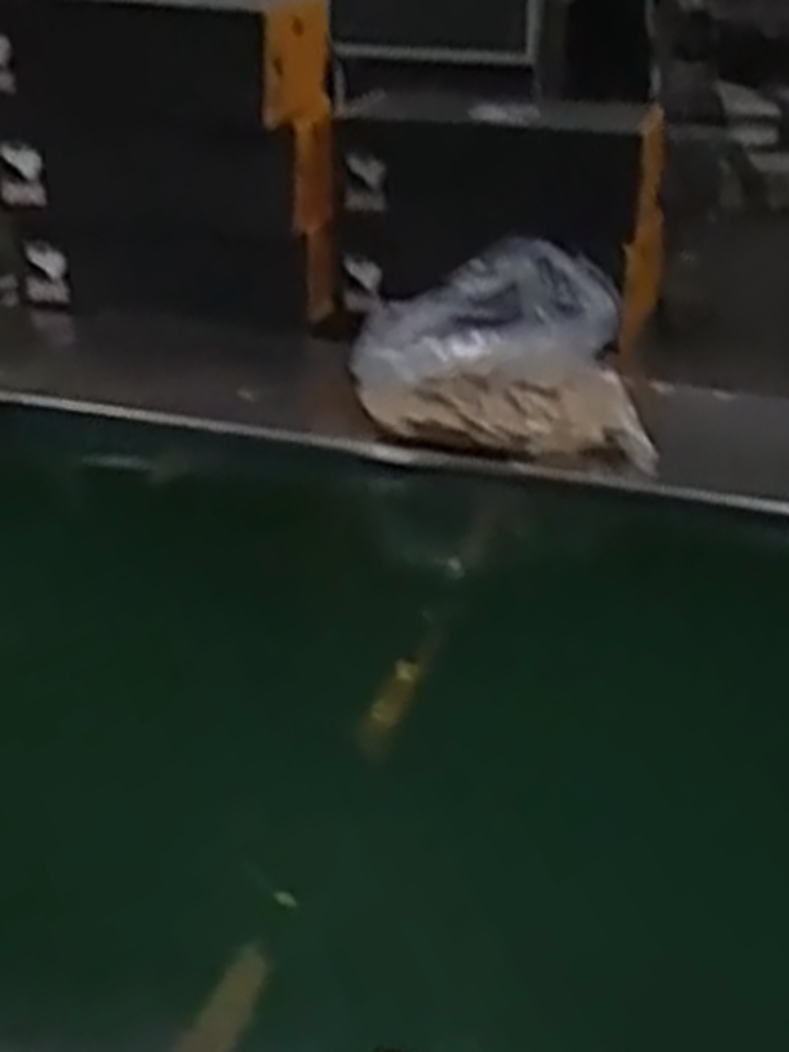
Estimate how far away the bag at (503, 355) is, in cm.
144.5
